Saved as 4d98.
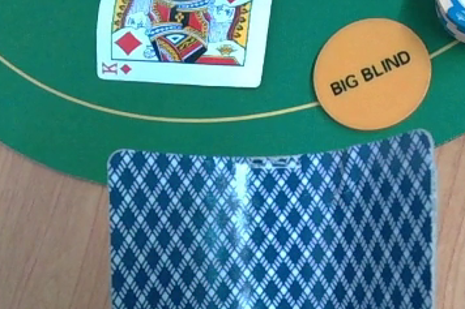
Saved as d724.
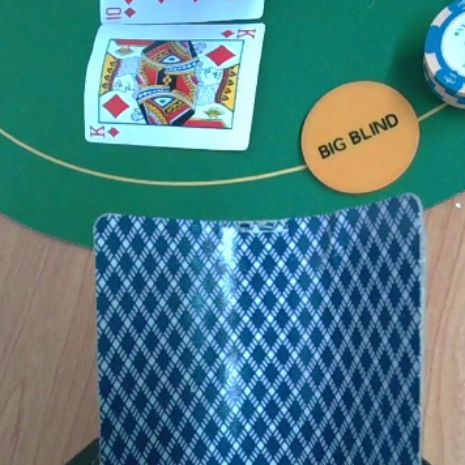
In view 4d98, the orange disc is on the right.
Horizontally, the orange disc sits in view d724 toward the right.
